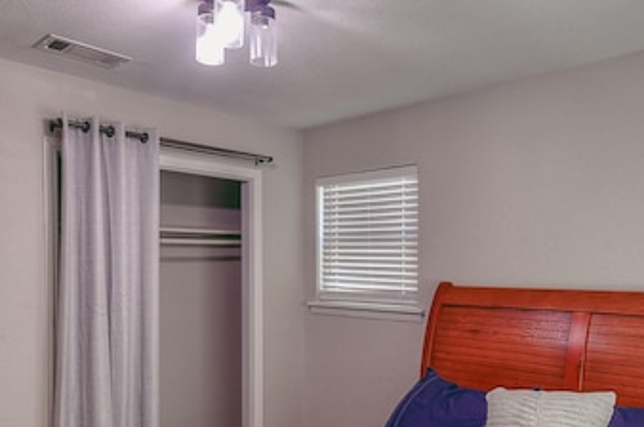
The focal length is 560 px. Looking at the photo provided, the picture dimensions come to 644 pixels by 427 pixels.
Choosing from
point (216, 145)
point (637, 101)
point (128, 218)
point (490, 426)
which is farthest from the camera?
point (216, 145)

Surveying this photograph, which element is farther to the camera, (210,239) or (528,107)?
(210,239)

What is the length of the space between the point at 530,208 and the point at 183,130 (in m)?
2.04

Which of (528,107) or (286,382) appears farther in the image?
(286,382)

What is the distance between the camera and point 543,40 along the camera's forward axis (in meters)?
2.49

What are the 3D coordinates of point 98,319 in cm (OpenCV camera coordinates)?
(-114, 55, 286)

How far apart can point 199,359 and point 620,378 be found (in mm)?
3040

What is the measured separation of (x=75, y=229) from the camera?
287 centimetres

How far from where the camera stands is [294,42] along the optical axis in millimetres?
2556

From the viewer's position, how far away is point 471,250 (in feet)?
10.2

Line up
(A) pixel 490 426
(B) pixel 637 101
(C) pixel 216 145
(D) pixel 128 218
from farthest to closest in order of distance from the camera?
1. (C) pixel 216 145
2. (D) pixel 128 218
3. (B) pixel 637 101
4. (A) pixel 490 426

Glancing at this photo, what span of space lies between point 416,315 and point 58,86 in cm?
229

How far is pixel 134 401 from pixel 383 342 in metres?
1.52

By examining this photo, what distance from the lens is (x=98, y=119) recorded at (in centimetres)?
299

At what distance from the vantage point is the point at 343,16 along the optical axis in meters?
2.28

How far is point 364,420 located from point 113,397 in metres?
1.58

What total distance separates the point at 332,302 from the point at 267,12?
7.10ft

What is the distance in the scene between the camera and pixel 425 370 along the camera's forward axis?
2.95 metres

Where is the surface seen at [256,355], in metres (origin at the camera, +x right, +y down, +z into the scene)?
(-0.44, 0.97, 3.75)

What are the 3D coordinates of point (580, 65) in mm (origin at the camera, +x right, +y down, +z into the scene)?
(1233, -687, 2770)

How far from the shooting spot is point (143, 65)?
2.87 meters

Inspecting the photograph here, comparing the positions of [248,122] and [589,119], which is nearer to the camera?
[589,119]

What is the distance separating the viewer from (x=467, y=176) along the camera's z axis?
10.4 ft
